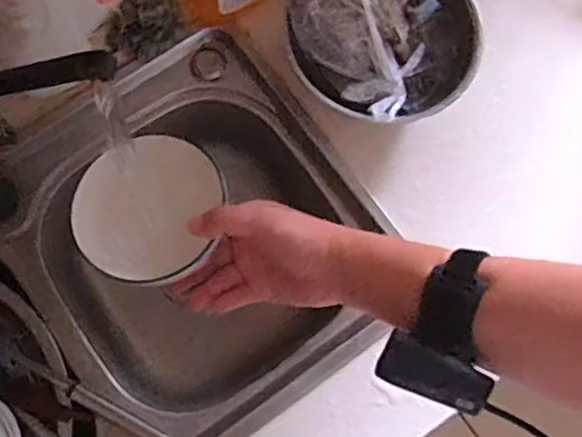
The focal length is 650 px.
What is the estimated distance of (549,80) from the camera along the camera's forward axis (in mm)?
785

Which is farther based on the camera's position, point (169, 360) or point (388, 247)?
point (169, 360)

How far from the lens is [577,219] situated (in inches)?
30.72

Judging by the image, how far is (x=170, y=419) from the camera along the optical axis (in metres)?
0.660

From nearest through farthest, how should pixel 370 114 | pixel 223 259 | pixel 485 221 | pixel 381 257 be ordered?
pixel 381 257 < pixel 223 259 < pixel 370 114 < pixel 485 221

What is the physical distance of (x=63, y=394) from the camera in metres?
0.652

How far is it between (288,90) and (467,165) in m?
0.220

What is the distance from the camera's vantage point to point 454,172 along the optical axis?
2.488ft

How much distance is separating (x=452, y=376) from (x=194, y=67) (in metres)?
0.458

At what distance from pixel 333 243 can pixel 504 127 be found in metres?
0.378

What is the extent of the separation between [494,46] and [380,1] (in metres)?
0.168

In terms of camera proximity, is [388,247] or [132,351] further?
[132,351]

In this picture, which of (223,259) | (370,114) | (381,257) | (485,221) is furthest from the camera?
(485,221)

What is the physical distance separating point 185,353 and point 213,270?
284 mm

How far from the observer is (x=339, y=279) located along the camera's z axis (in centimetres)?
49.5

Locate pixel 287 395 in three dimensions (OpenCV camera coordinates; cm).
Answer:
(-0.6, 18.0, 68.1)

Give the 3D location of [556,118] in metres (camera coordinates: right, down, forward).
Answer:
(0.298, -0.116, 0.783)

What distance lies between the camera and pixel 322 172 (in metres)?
0.729

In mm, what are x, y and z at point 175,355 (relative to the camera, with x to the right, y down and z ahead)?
(-144, 168, 798)

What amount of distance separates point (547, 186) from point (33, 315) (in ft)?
1.927

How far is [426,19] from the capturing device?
708mm

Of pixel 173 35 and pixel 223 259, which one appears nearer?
pixel 223 259

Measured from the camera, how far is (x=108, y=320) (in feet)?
2.557
